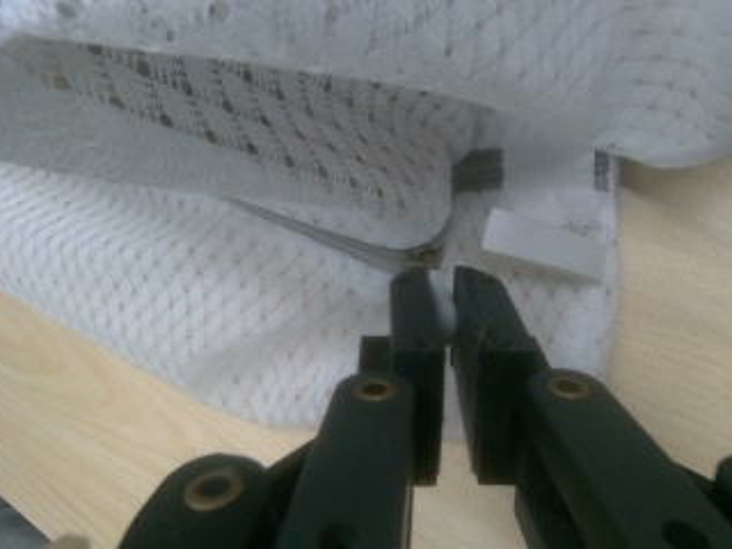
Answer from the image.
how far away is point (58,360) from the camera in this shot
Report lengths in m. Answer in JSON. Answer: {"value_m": 0.211}
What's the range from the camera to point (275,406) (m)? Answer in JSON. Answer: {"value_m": 0.154}
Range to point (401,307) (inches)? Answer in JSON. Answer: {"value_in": 3.5}
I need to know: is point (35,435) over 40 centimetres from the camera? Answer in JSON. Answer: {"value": false}
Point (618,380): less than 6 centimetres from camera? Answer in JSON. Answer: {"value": false}
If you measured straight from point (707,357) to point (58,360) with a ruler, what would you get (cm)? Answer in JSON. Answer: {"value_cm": 23.2}
